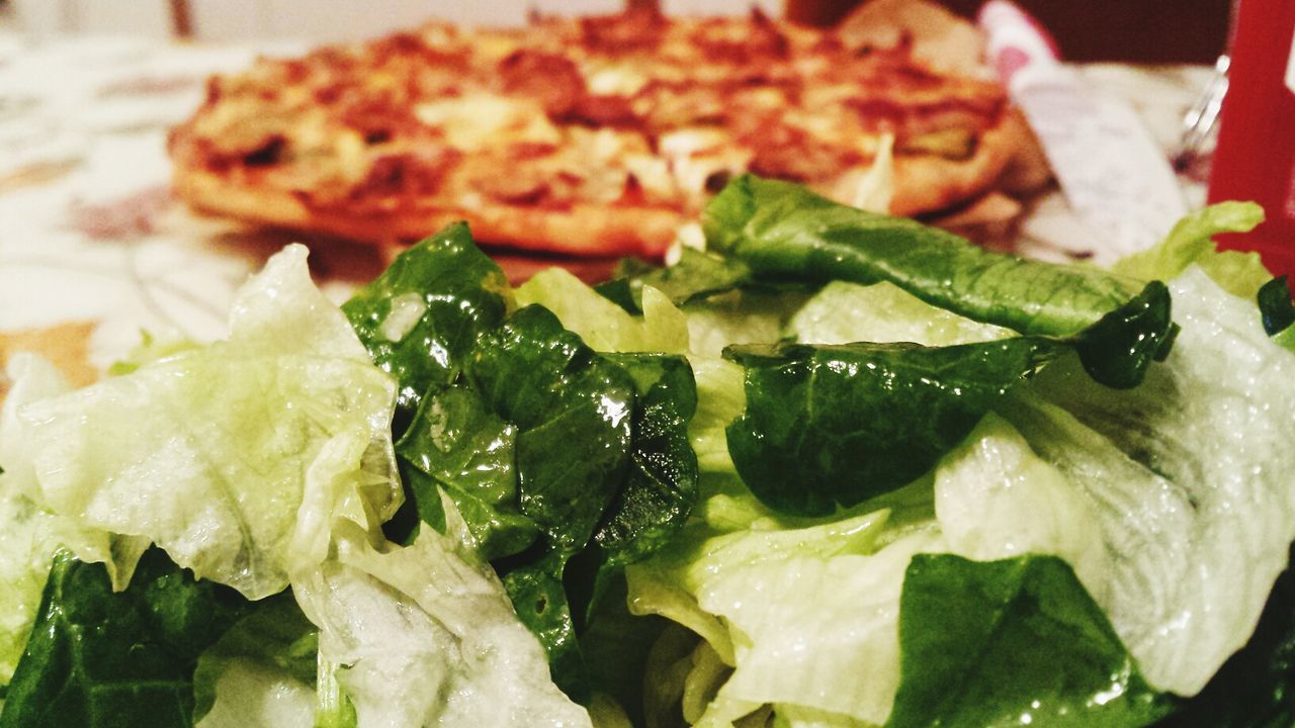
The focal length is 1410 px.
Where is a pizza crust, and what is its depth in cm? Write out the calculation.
Pixel: (590, 156)
Edge pixels: (175, 156), (1023, 123)
Span in pixels = √((1023 − 175)² + (156 − 123)²) = 849 px
True span ≈ 27.6 cm
Distance from the camera = focal length × true span ÷ span in pixels = 1410 × 27.6 ÷ 849 = 45.8 cm
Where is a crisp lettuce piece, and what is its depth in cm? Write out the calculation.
Pixel: (228, 441)
Edge pixels: (41, 498), (392, 390)
Span in pixels = √((392 − 41)² + (498 − 390)²) = 367 px
True span ≈ 5.6 cm
Distance from the camera = focal length × true span ÷ span in pixels = 1410 × 5.6 ÷ 367 = 21.5 cm
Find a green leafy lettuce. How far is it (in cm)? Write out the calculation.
Pixel: (1011, 648)
Edge pixels: (901, 620), (1166, 703)
Span in pixels = √((1166 − 901)² + (703 − 620)²) = 278 px
True span ≈ 3.8 cm
Distance from the camera = focal length × true span ÷ span in pixels = 1410 × 3.8 ÷ 278 = 19.3 cm
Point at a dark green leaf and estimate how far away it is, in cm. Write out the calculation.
Pixel: (925, 268)
Edge pixels: (707, 210), (1166, 331)
Span in pixels = √((1166 − 707)² + (331 − 210)²) = 475 px
True span ≈ 8.2 cm
Distance from the camera = focal length × true span ÷ span in pixels = 1410 × 8.2 ÷ 475 = 24.3 cm
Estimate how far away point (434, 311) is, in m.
0.23
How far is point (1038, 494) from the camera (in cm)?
19.8
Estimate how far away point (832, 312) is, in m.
0.24
